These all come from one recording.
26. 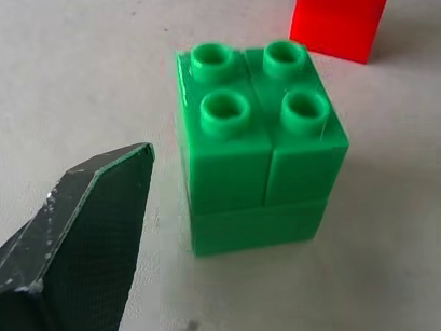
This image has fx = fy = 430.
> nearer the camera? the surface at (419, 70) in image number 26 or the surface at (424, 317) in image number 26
the surface at (424, 317) in image number 26
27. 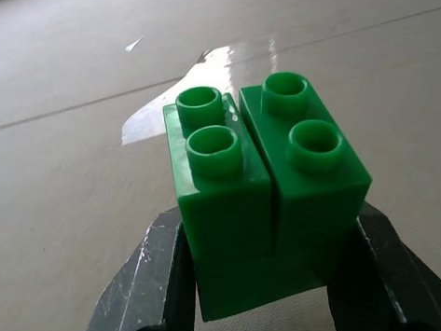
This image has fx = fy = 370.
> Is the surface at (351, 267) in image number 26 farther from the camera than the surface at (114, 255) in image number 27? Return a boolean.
false
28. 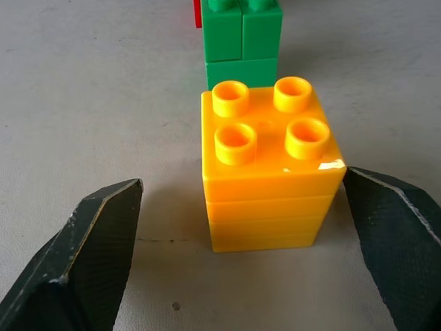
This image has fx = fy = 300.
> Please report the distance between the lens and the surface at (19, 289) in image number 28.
5.4 cm
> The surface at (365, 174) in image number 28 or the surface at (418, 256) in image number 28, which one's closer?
the surface at (418, 256) in image number 28
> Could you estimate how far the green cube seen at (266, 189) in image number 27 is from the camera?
6.4 cm
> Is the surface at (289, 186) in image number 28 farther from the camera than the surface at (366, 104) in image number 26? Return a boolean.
false
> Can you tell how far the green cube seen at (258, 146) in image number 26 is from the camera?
8.1 cm
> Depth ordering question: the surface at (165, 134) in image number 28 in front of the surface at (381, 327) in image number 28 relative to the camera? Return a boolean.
false
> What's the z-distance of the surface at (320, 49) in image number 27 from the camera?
20.4 cm
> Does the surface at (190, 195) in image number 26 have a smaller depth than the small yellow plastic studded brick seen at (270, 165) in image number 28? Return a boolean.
false
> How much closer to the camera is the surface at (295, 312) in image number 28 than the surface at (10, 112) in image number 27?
13.1 cm
